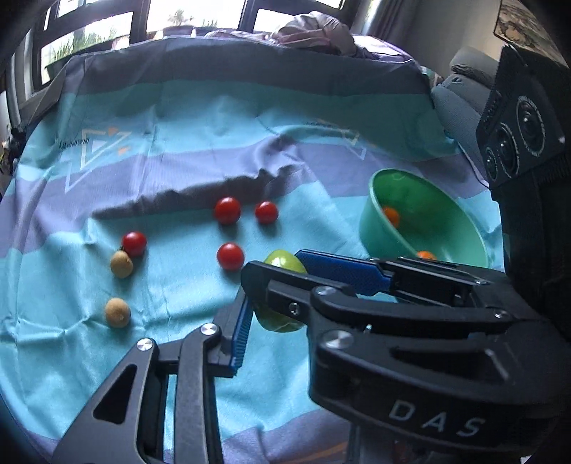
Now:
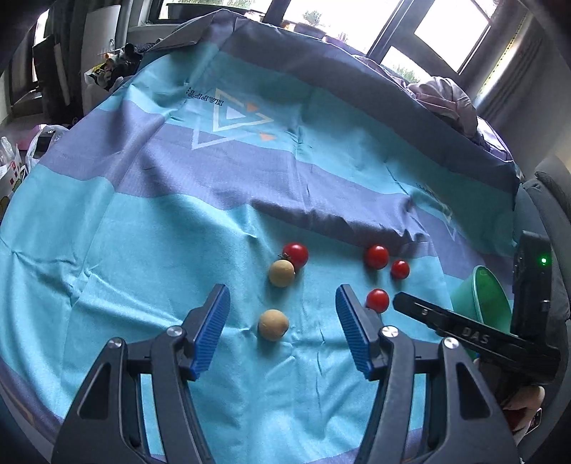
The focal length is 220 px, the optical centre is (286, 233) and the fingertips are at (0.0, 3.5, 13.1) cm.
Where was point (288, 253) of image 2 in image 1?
[123, 244]
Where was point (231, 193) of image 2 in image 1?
[84, 214]
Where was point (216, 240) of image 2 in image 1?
[67, 257]
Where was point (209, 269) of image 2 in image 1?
[67, 282]
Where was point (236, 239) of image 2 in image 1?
[76, 251]
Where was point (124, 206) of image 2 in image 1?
[28, 262]
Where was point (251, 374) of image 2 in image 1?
[100, 359]
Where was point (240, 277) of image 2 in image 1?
[80, 279]
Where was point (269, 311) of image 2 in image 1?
[109, 301]
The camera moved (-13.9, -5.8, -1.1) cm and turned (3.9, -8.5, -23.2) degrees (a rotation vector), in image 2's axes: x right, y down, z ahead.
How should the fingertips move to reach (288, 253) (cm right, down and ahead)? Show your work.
Same point in image 1: (123, 244)
Lens distortion: too large to triangulate
Estimated depth ~ 22.0 cm
Right of the camera = (x - centre x) * depth / focal length = (288 - 286) * 22.0 / 220 = 0.2 cm
Down from the camera = (y - centre y) * depth / focal length = (253 - 233) * 22.0 / 220 = 2.0 cm
From the fingertips = (right, down, depth) - fingertips = (0.2, 2.0, 22.0) - (0.0, 3.5, 13.1) = (0.2, -1.5, 8.9) cm
Would the fingertips close on that exact spot? no
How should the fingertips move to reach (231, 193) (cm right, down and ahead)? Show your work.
Same point in image 1: (84, 214)
Lens distortion: too large to triangulate
Estimated depth ~ 23.8 cm
Right of the camera ~ -6.1 cm
Down from the camera ~ -4.6 cm
From the fingertips = (right, down, depth) - fingertips = (-6.1, -4.6, 23.8) - (0.0, 3.5, 13.1) = (-6.1, -8.1, 10.7) cm
Would the fingertips close on that exact spot? no
